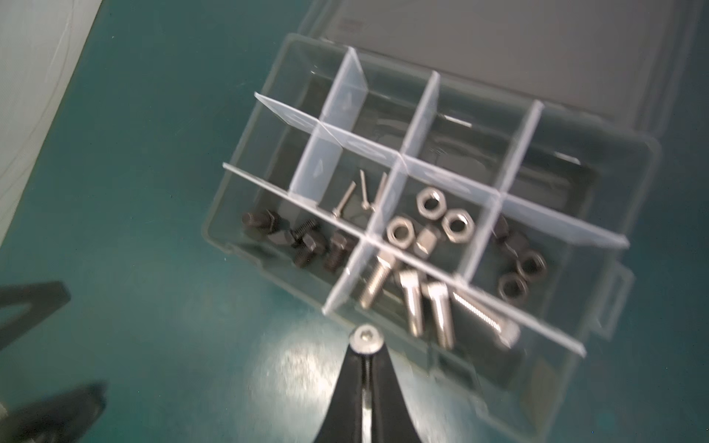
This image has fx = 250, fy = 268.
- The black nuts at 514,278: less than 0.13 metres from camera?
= no
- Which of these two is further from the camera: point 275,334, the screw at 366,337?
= point 275,334
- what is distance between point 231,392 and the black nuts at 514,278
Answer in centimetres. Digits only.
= 29.2
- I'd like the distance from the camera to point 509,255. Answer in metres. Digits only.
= 0.199
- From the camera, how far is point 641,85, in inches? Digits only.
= 7.9
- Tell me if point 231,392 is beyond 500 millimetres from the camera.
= no
